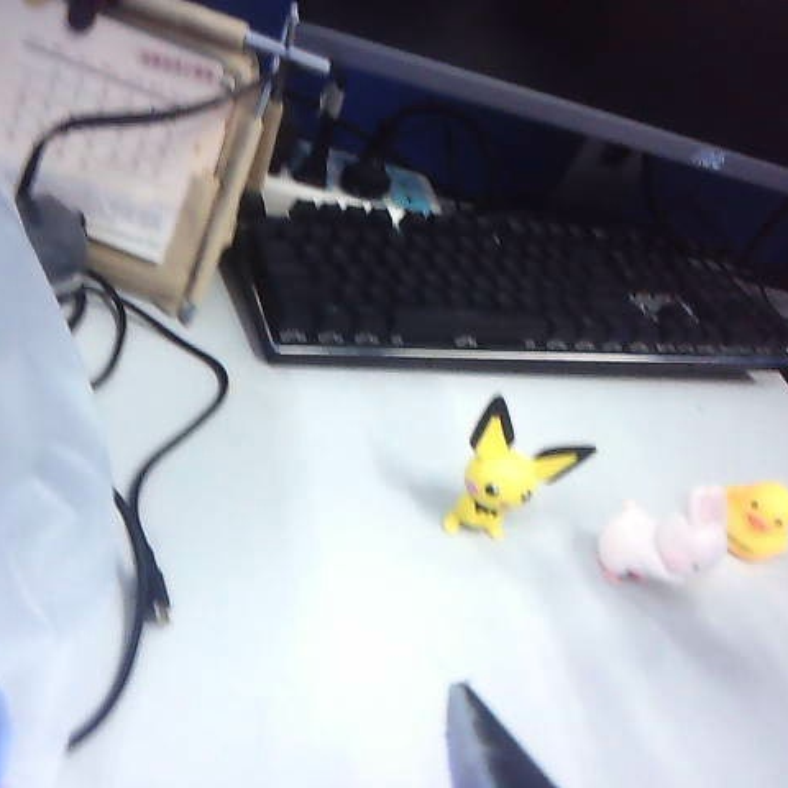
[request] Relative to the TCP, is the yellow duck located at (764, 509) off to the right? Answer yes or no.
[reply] yes
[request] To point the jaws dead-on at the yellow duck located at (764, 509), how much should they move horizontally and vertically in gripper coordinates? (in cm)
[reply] 26.5 to the right; 17.5 down
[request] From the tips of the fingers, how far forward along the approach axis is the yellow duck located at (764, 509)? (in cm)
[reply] 26.8
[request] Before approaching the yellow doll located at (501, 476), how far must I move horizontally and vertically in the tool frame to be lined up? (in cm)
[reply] 10.4 to the right; 12.3 down
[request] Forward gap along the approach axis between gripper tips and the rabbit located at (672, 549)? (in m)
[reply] 0.210
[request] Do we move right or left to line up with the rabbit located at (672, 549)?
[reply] right
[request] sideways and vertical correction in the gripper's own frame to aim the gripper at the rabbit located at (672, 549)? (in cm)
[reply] 18.4 to the right; 15.4 down
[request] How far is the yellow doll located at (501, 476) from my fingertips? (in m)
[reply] 0.275
